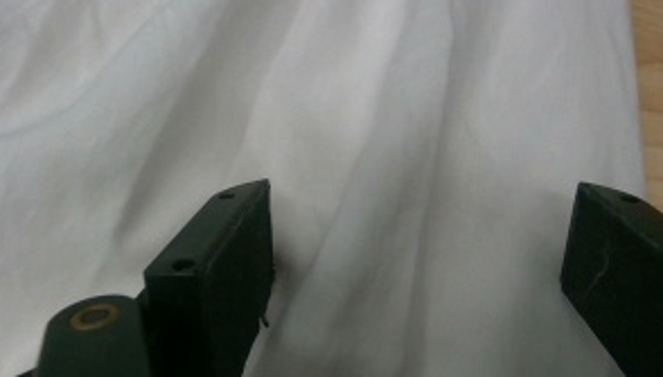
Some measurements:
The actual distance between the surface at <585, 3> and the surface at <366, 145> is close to 8.5 centimeters.
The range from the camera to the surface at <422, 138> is 13.6 centimeters.
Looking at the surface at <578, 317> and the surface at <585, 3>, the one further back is the surface at <585, 3>.
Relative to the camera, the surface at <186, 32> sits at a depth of 16.4 centimeters.
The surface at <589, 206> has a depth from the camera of 8.8 centimeters.
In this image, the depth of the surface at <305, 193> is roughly 13.2 centimeters.
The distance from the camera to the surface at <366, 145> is 14.1 centimeters.
